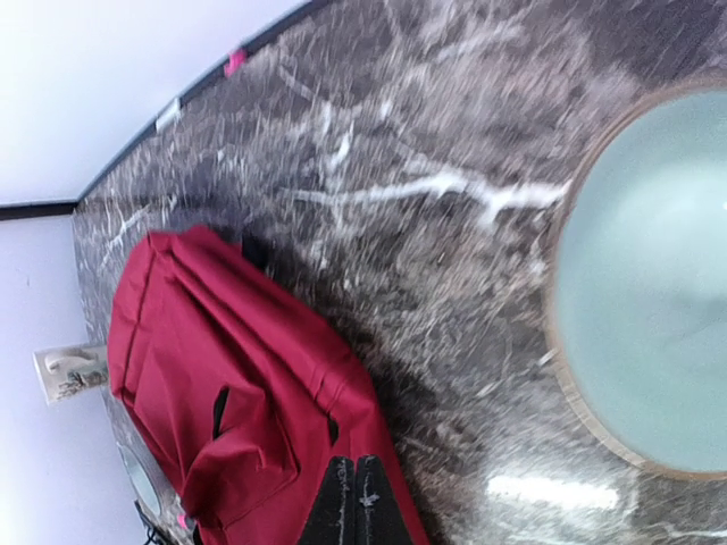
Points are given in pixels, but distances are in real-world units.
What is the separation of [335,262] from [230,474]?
0.726ft

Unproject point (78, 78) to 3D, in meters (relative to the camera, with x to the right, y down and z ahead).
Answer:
(-0.258, -0.183, 0.272)

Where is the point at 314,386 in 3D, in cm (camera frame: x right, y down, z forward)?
(-2.3, 6.8, 22.6)

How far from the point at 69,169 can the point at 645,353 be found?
71.7 centimetres

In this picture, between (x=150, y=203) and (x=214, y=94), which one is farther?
(x=150, y=203)

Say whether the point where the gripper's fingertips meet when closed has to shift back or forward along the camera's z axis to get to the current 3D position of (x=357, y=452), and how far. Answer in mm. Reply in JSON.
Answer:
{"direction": "forward", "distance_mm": 107}

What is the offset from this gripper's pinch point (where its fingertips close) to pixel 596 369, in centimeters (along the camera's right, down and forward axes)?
(7.7, -2.1, 1.0)

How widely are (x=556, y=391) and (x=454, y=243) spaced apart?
89 millimetres

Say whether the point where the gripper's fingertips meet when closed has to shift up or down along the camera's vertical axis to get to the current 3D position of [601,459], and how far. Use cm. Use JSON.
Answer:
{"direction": "down", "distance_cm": 4.1}

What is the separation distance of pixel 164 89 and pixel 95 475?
0.843 metres

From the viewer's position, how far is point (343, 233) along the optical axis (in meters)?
0.231

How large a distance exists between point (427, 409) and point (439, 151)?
0.464 feet

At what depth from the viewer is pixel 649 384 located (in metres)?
0.100

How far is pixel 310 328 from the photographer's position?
9.08 inches

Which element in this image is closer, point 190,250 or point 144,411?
point 190,250

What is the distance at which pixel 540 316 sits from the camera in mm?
167

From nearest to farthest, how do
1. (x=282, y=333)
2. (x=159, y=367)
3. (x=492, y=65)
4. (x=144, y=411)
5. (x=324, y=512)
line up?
(x=324, y=512), (x=492, y=65), (x=282, y=333), (x=159, y=367), (x=144, y=411)

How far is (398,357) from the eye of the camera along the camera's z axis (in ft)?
0.720

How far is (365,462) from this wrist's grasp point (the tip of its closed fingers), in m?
0.011

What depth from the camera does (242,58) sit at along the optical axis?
0.276 metres

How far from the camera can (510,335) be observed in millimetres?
177

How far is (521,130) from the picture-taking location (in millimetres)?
160

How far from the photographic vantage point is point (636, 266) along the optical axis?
0.354 feet

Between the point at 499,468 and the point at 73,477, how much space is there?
915 mm

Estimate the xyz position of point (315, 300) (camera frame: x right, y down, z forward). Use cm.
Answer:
(-2.5, 1.8, 25.3)

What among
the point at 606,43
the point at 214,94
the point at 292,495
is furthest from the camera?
the point at 214,94

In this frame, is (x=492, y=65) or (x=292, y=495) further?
(x=292, y=495)
